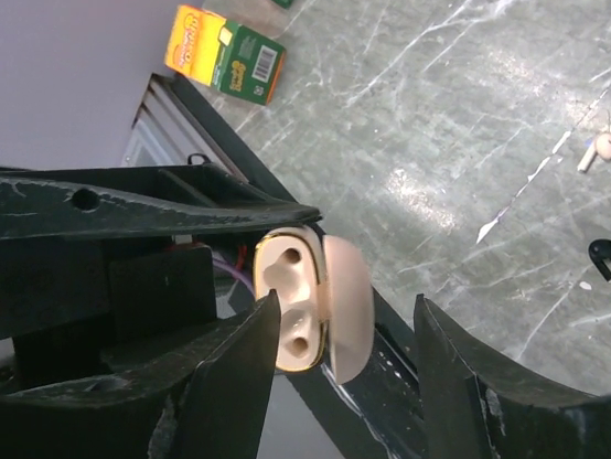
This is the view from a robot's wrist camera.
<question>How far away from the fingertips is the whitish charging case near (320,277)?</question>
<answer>About 0.013 m</answer>
